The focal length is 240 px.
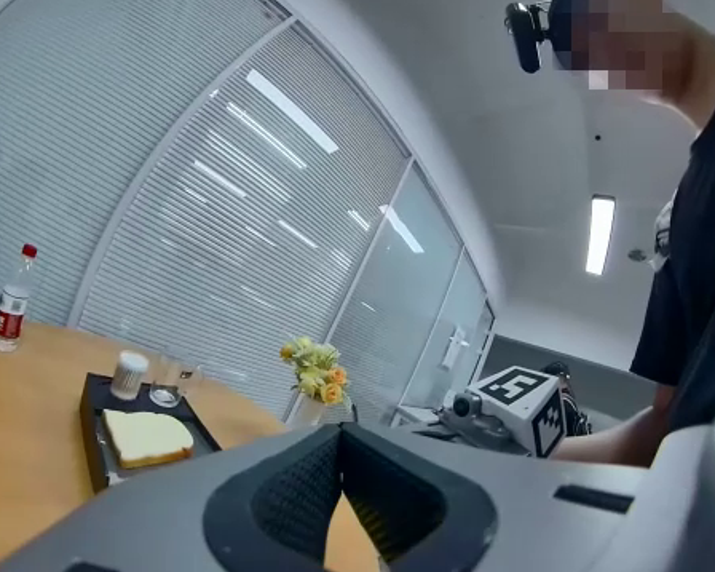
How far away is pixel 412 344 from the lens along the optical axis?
6.322 feet

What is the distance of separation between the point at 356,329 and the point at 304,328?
0.380m

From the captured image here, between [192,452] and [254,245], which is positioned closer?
[192,452]

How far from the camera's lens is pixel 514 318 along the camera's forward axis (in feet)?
11.583

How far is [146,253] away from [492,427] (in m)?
1.034

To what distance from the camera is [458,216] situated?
2143mm

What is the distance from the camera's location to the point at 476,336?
3084mm

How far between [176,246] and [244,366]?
60.6 cm

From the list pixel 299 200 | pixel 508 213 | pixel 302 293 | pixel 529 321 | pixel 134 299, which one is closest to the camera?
pixel 134 299

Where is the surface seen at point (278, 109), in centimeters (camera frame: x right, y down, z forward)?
(-33.7, -80.4, 91.9)

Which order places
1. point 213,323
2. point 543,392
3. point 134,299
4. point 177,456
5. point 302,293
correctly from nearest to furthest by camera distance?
point 543,392 → point 177,456 → point 134,299 → point 213,323 → point 302,293

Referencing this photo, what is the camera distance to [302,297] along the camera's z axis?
116.2 centimetres

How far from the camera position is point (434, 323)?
2126 millimetres

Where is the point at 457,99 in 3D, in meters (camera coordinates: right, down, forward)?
(0.890, -1.608, 1.757)

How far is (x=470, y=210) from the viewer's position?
229.7cm

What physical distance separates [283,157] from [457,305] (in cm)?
209.9

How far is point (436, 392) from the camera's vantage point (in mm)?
2483

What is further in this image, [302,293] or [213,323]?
[302,293]

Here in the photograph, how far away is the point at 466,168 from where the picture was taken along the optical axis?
2.169m

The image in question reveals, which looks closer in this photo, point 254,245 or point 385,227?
point 254,245

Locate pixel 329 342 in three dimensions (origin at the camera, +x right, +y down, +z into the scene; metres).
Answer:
(-0.156, 0.321, 1.328)

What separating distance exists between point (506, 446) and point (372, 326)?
140.6cm

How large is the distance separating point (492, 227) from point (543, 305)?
5.702ft
